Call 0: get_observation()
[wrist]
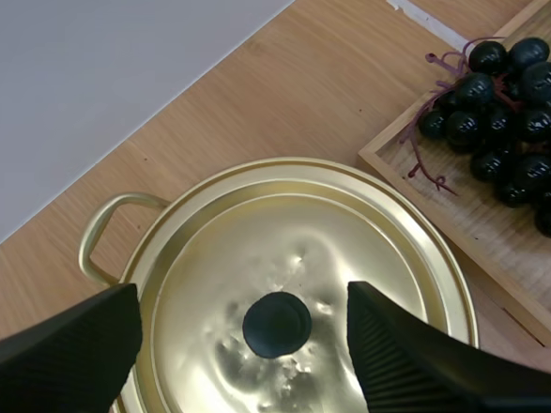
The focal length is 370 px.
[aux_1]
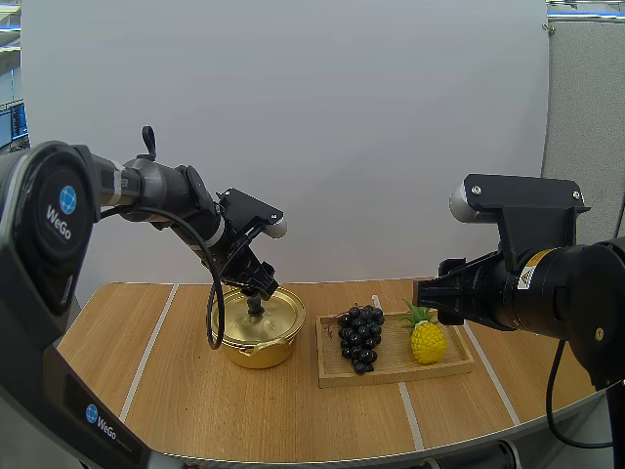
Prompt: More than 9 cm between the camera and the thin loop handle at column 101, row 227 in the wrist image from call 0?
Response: yes

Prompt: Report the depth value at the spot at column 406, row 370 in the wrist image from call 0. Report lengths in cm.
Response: 7.1 cm

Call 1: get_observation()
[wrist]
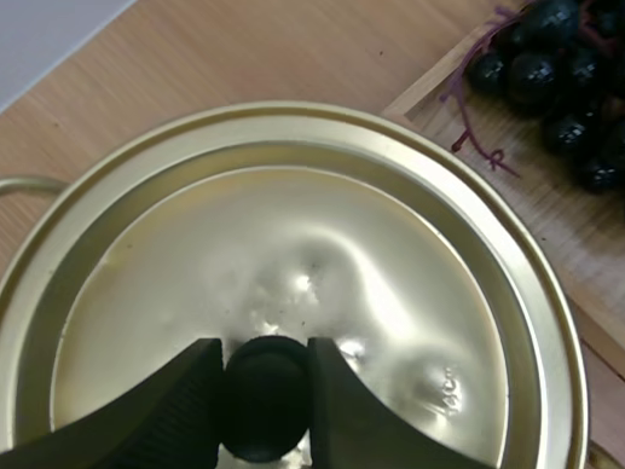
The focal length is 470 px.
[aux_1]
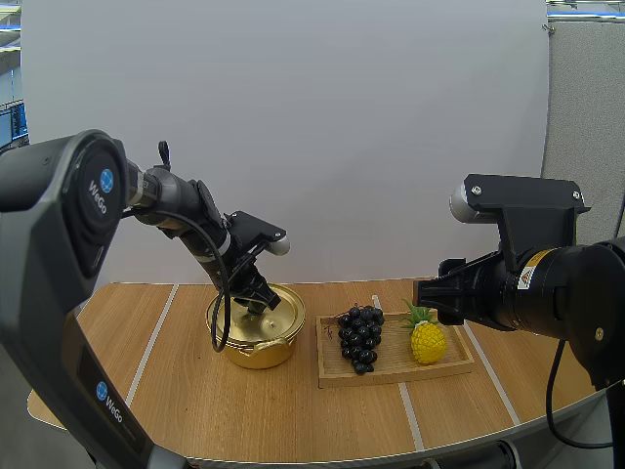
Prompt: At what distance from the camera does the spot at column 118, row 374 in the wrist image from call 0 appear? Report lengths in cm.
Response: 10.0 cm

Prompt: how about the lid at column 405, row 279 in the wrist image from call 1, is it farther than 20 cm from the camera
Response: no

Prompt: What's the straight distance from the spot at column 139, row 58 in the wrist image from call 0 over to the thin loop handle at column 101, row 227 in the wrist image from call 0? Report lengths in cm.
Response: 19.0 cm

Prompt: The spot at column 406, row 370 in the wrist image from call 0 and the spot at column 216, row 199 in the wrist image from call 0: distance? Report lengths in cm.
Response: 13.9 cm

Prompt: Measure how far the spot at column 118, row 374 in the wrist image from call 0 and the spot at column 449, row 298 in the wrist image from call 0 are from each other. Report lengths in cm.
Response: 13.6 cm

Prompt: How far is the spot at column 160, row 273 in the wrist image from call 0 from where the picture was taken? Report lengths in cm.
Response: 18.7 cm

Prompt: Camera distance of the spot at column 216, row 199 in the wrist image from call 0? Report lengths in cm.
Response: 19.3 cm

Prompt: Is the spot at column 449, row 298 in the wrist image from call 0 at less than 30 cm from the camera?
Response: yes

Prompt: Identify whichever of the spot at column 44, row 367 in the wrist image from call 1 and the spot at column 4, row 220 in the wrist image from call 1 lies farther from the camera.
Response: the spot at column 4, row 220 in the wrist image from call 1

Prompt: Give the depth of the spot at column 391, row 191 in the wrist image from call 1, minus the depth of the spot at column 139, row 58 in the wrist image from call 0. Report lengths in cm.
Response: -16.6 cm

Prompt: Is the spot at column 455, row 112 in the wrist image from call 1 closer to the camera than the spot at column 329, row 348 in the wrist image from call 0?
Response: no

